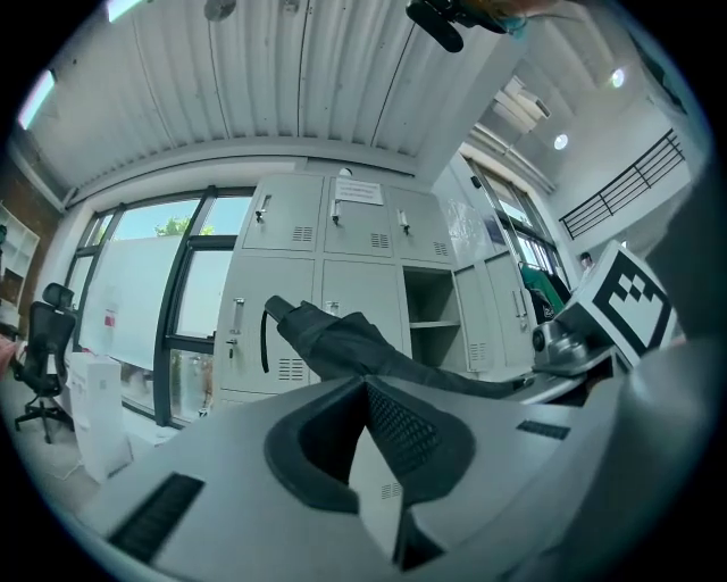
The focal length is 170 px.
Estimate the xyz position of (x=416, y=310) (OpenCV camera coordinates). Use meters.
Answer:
(0.332, 0.136, 1.026)

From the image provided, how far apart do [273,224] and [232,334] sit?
1.309ft

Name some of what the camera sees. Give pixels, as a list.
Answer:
- umbrella (341, 341)

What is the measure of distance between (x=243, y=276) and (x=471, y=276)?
826mm

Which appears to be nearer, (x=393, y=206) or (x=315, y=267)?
(x=315, y=267)

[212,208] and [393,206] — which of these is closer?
[393,206]

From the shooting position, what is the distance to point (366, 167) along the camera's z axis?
1.477m

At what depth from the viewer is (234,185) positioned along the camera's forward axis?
1.364 m

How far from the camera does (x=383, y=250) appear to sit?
0.632m

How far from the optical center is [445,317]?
77.4cm

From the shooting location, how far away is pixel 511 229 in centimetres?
234.0

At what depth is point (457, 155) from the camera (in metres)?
2.304

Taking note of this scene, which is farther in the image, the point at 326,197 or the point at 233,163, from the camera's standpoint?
the point at 233,163

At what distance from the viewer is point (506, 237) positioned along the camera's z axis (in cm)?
173.1

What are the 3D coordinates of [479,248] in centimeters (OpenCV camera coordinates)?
(73.1, -25.3, 93.3)

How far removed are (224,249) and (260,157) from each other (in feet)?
2.999

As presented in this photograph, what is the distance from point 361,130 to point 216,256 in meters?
1.730

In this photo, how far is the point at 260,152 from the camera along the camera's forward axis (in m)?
1.193
